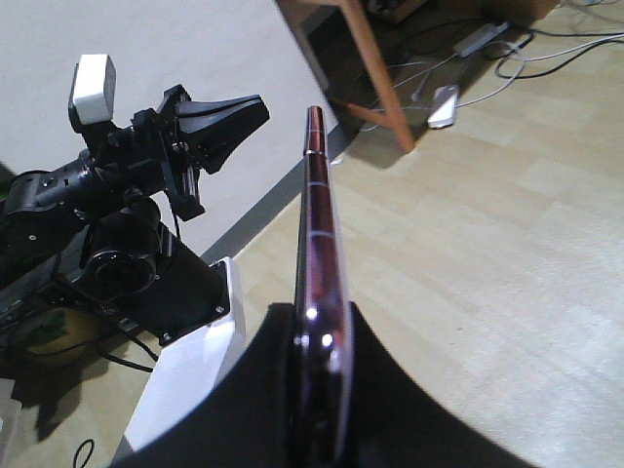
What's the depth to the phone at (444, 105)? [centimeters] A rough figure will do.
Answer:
176 cm or so.
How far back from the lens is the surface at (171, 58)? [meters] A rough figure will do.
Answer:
Close to 1.39 m.
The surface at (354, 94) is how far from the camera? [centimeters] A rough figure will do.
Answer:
Estimated at 208 cm.
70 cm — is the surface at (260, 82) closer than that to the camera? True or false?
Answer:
false
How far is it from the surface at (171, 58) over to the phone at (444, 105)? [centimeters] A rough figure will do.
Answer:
Estimated: 96 cm.
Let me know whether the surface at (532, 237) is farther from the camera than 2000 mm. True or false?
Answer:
false
